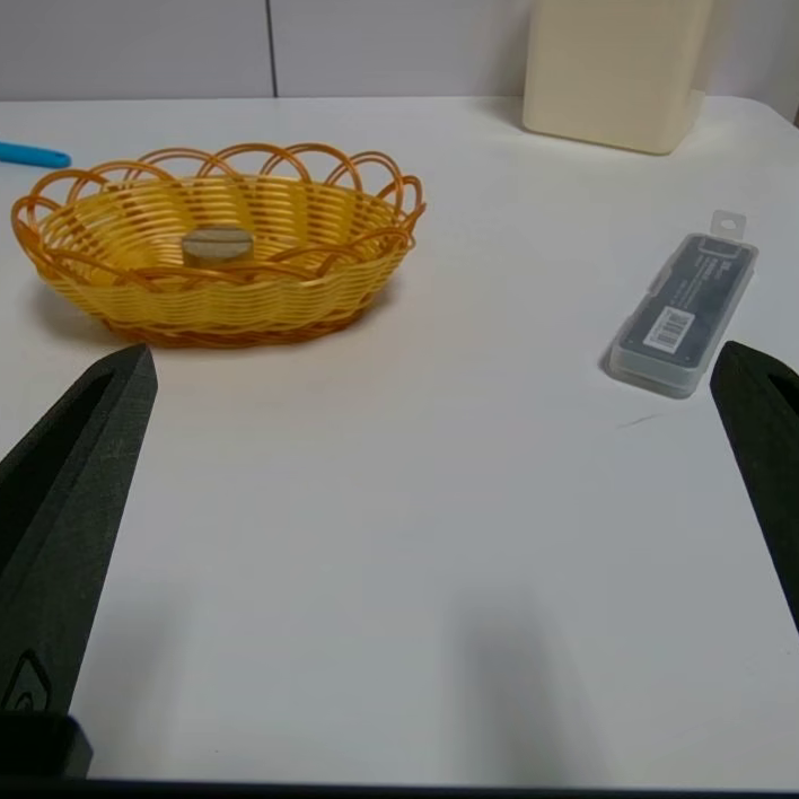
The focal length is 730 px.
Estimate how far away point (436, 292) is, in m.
0.362
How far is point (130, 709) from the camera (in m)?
0.197
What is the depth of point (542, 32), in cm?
49.1
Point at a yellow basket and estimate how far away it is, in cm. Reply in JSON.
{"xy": [104, 219], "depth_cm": 35.1}
